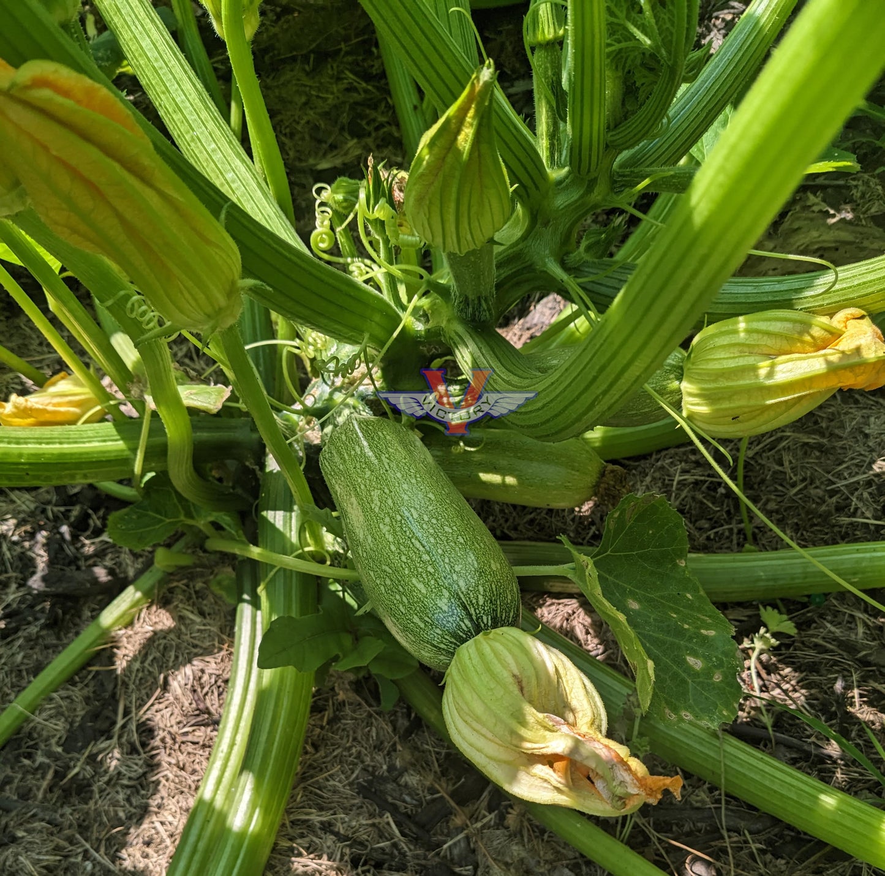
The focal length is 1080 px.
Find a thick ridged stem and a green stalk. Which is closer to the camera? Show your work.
Thick ridged stem: at (269, 704), depth ≈ 68.0 cm
Green stalk: at (262, 411), depth ≈ 54.3 cm
Depths: 54.3 < 68.0
Answer: green stalk
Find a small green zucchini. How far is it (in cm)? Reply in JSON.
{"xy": [417, 541], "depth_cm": 58.8}
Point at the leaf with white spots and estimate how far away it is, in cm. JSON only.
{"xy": [669, 612], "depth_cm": 62.1}
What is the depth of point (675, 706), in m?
0.607
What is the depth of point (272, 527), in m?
0.727
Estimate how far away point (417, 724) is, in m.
0.728
